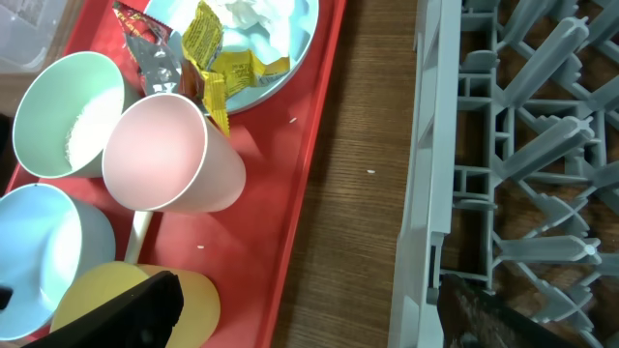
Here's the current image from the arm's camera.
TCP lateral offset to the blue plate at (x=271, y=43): 3.1 centimetres to the left
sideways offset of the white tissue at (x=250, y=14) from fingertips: 4.8 centimetres to the left
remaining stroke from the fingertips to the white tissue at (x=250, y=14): 22.1 centimetres
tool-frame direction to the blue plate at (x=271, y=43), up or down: up
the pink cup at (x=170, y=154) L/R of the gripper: left
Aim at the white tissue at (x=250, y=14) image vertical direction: up
